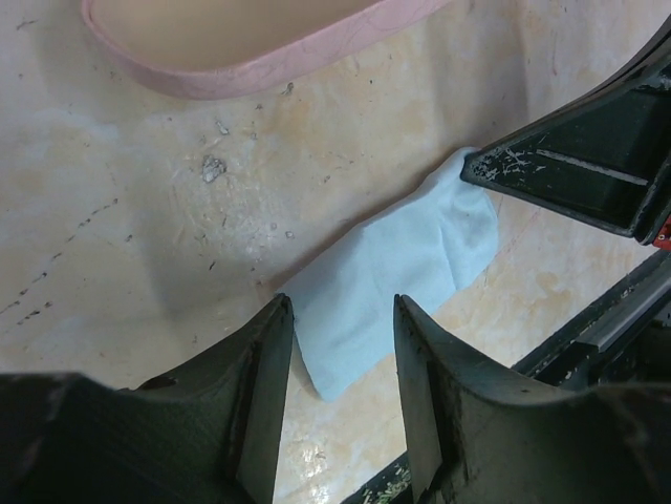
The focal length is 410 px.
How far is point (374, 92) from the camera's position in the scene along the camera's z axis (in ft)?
0.591

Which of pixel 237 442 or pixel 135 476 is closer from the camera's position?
pixel 135 476

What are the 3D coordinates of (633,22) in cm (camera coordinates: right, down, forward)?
(22.9, -17.9, 31.7)

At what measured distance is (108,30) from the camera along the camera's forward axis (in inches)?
4.73

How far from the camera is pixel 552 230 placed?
280 mm

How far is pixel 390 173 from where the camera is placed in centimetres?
19.1

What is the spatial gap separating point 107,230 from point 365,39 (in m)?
0.097

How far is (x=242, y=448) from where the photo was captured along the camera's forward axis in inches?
3.06

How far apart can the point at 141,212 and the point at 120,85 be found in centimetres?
3.9

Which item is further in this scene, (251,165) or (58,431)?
(251,165)

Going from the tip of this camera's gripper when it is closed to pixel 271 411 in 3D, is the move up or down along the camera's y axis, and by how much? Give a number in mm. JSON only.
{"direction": "down", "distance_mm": 22}

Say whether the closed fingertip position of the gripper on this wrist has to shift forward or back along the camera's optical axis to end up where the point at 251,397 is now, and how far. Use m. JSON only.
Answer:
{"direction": "back", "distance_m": 0.065}

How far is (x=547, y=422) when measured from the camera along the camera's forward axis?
0.043m

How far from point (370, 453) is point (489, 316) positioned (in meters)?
0.107

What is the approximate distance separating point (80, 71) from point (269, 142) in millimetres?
62

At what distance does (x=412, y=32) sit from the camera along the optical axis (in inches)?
7.43

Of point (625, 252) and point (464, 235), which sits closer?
point (464, 235)

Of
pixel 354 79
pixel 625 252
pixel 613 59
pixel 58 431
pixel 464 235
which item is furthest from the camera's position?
pixel 625 252

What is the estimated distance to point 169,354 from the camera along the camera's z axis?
5.57 inches

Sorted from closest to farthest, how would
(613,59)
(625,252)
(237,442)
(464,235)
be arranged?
(237,442), (464,235), (613,59), (625,252)

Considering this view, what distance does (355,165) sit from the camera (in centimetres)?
17.9

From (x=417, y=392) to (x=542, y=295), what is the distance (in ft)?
0.722

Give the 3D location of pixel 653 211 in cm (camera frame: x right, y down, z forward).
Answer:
(13.0, -1.7, 16.8)

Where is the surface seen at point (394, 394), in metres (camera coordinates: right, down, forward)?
(0.028, 0.072, 0.209)

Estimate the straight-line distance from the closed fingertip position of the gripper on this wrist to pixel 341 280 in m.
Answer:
0.026

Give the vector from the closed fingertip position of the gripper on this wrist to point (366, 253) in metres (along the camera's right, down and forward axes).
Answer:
(0.010, -0.019, 0.031)

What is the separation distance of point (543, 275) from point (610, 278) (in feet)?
0.363
